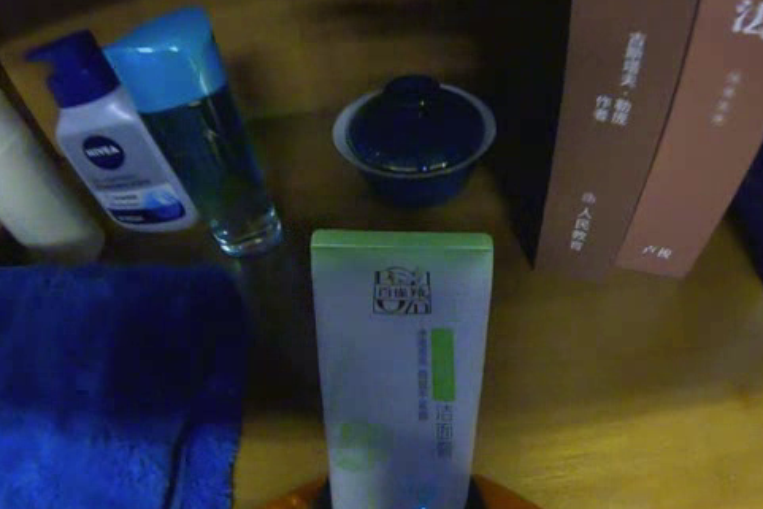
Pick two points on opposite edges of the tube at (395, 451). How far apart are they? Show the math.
Physical size ≈ 3.1 cm
Edge pixels: (327, 451), (475, 451)
Size in the image = 475 − 327 = 148 px
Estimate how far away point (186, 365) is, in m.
0.17
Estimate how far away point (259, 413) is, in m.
0.20
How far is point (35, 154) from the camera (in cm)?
20.4
